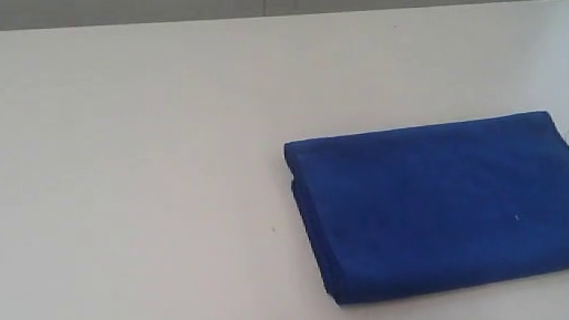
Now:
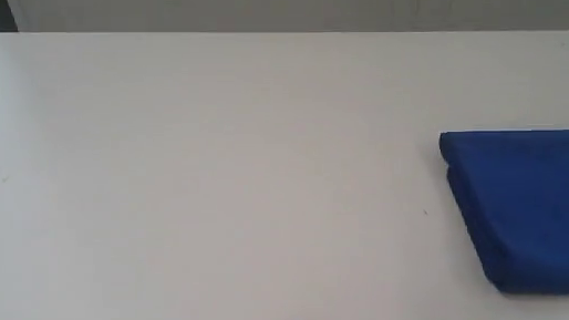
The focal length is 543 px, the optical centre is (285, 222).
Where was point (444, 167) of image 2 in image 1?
[289, 178]
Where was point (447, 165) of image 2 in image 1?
[292, 176]
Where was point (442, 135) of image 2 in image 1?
[285, 146]
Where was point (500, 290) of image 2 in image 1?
[338, 302]
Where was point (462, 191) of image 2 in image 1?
[304, 205]
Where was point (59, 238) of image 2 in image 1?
out of view
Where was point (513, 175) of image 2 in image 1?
[347, 185]
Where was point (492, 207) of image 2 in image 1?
[329, 222]
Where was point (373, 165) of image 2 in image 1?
[225, 182]
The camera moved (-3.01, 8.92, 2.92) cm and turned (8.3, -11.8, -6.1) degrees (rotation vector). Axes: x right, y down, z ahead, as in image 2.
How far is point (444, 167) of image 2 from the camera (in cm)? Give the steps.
In image 1: (289, 178)
Lens distortion: small
With the camera's turn undone = (289, 178) rotated by (-8.3, 11.8, 6.1) degrees = (403, 264)
Disparity in y = 264 - 167 = 97 px
Pixels from centre = 264 - 222 = 42 px
Depth = (focal length · move down - pixels from centre · move ahead) / disparity = (543 · 8.92 - 42 · 2.92) / 97 = (4843.56 - 122.64) / 97 = 4720.92 / 97 = 48.7 cm
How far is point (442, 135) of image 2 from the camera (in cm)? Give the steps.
In image 1: (285, 146)
Lens distortion: small
With the camera's turn undone = (285, 146) rotated by (-8.3, 11.8, 6.1) degrees = (402, 231)
Disparity in y = 231 - 135 = 96 px
Pixels from centre = 231 - 222 = 9 px
Depth = (focal length · move down - pixels from centre · move ahead) / disparity = (543 · 8.92 - 9 · 2.92) / 96 = (4843.56 - 26.28) / 96 = 4817.28 / 96 = 50.2 cm
